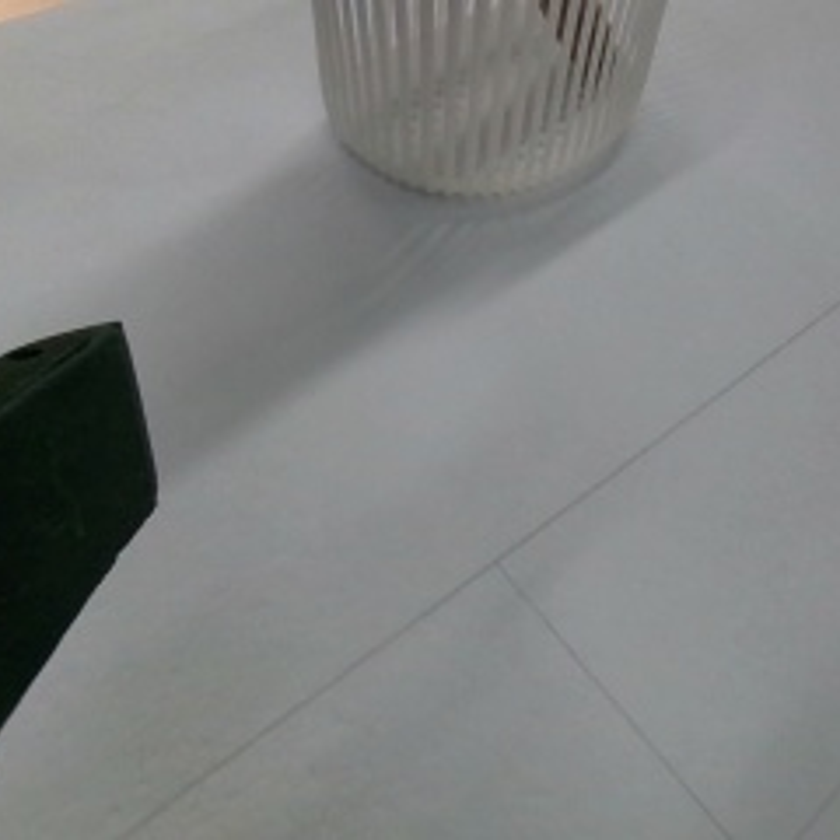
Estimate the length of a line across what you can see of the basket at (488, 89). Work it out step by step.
Real size ≈ 11.2 cm
Edges: (323, 99), (638, 99)
Apparent size = 638 - 323 = 315 px
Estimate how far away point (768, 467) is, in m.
0.224
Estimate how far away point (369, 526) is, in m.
0.204
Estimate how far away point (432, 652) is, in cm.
18.8
